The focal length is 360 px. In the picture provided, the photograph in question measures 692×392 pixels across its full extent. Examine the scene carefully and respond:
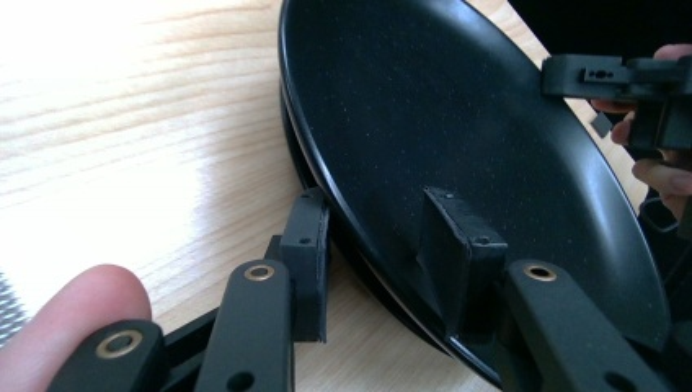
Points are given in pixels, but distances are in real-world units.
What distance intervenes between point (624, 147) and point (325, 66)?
0.392 metres

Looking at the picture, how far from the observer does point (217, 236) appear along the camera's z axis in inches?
5.07

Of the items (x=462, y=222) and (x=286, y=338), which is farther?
(x=462, y=222)

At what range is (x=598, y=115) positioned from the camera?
38.6 centimetres

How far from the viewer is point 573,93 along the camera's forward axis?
21.2cm

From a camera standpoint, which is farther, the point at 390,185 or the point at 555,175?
the point at 555,175

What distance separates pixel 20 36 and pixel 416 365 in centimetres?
19.2

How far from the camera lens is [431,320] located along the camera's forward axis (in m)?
0.085

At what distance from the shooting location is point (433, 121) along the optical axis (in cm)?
18.6

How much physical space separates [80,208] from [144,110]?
0.044m

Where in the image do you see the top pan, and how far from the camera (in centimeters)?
(457, 123), 19.5 centimeters

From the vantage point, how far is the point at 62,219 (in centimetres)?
10.7

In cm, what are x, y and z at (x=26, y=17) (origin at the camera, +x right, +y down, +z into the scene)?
(-11.5, -6.4, 12.7)

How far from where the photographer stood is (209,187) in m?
0.135

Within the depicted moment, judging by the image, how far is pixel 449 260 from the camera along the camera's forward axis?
0.080 meters

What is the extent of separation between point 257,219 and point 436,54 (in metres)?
0.141

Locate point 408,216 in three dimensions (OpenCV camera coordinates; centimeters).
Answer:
(2.4, 0.8, 13.6)

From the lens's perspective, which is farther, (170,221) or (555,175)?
(555,175)
